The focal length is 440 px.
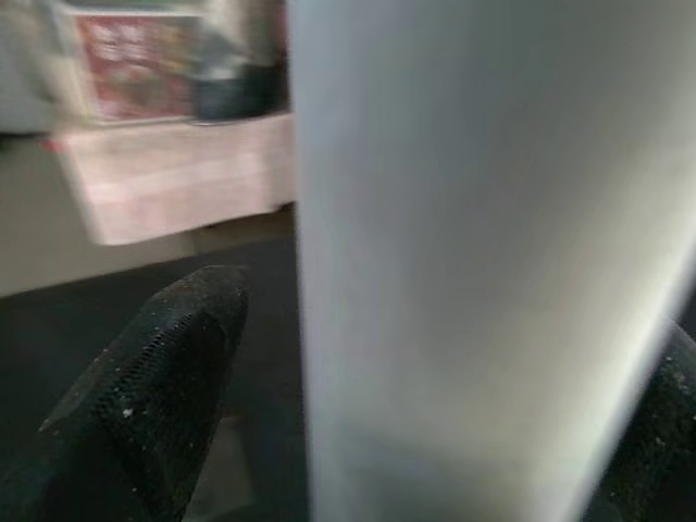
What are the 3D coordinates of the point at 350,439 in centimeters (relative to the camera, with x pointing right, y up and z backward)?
(0.0, -2.8, -6.7)

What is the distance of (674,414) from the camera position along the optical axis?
0.201 ft

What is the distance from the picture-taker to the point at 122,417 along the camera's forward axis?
60mm

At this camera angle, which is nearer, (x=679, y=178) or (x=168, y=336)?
(x=679, y=178)

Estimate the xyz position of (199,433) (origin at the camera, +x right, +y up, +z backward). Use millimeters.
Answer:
(-24, -29, -71)

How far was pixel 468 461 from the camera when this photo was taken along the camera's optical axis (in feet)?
0.203

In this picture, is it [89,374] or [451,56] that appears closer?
[451,56]

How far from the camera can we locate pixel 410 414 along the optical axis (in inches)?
2.38

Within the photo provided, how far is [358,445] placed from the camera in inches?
2.62

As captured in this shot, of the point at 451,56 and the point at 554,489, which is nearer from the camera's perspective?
the point at 451,56

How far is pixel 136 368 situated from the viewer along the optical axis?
0.063 meters

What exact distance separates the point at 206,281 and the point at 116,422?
0.029 metres

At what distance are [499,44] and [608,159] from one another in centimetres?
1.5

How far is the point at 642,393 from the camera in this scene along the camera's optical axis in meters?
0.064

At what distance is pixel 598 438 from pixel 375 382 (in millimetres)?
34

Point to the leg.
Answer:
(468, 262)

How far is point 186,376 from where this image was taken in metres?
0.070
